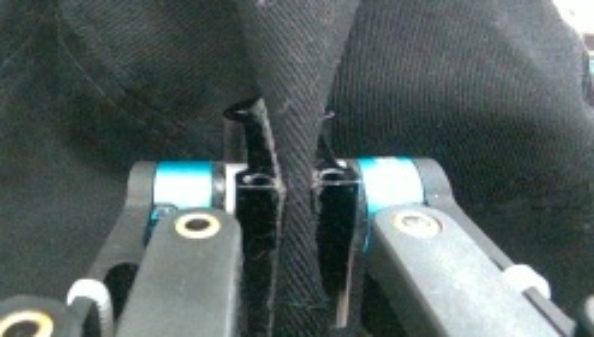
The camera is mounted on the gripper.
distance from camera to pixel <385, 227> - 7.7 cm
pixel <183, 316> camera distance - 5.7 cm
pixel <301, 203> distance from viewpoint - 8.6 cm
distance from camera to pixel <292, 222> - 8.6 cm
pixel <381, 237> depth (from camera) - 7.6 cm
